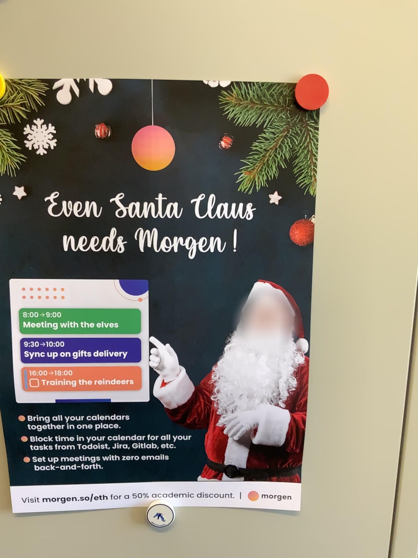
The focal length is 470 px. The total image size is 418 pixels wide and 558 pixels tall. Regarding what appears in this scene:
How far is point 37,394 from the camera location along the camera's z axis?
449mm

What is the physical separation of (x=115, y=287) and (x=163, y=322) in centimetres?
6

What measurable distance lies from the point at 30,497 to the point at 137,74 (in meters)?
0.43

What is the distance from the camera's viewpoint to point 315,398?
0.47 meters

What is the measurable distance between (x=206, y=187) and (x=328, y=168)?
113 mm

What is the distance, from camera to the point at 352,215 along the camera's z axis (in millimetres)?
437

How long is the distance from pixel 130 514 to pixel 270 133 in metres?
0.41

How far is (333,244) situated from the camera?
0.44m

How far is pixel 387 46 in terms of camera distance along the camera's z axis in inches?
16.1

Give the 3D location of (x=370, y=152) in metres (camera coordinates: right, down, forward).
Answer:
(0.15, -0.11, 0.43)

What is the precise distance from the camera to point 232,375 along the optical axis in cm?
45

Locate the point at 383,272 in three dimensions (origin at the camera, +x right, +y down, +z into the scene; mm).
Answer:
(168, 0, 448)

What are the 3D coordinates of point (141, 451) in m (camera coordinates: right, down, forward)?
(-0.07, 0.18, 0.47)

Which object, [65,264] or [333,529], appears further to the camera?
[333,529]

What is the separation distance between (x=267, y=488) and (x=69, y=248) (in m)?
0.32

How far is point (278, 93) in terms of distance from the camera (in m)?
0.41

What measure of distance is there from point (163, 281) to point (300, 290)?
13 centimetres

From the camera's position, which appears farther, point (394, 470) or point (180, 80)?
point (394, 470)

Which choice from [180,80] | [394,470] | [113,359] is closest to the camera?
[180,80]

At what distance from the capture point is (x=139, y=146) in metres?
0.41

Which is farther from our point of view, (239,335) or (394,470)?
(394,470)

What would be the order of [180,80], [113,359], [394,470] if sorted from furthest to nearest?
[394,470]
[113,359]
[180,80]

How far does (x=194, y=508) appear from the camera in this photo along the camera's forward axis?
0.49 metres
